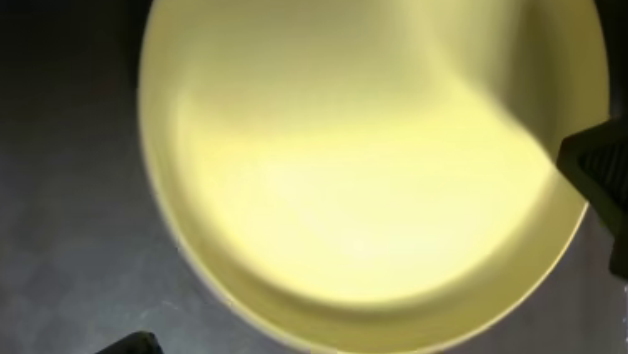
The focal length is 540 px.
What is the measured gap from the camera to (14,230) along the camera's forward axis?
0.18m

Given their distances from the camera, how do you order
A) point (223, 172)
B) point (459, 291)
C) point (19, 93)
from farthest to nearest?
point (459, 291) → point (223, 172) → point (19, 93)

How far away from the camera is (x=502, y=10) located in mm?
215

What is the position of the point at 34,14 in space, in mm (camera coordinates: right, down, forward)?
(-81, -48, 171)

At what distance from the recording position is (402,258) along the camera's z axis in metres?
0.22

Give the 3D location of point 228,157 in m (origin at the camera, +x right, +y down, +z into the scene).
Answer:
(-0.029, -0.007, 0.193)

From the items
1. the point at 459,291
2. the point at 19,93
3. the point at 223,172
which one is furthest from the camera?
the point at 459,291

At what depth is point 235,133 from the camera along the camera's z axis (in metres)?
0.19

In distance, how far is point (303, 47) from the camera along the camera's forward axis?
7.69 inches

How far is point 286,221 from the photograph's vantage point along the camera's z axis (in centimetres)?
20.2

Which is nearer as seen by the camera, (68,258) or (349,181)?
(68,258)

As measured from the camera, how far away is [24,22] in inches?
6.72

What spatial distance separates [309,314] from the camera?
0.21 meters

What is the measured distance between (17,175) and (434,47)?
14.8cm

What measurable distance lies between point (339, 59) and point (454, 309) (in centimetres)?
11.3

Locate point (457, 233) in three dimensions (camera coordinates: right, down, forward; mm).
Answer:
(61, 24, 222)

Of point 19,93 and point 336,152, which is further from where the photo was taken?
point 336,152

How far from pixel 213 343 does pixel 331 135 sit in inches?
3.37

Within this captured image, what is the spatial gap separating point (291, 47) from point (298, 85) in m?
0.01

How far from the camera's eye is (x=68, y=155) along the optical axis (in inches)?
7.02

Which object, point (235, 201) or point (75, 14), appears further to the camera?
point (235, 201)

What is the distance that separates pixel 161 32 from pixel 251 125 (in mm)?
41

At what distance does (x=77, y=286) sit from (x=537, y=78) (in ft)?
0.63
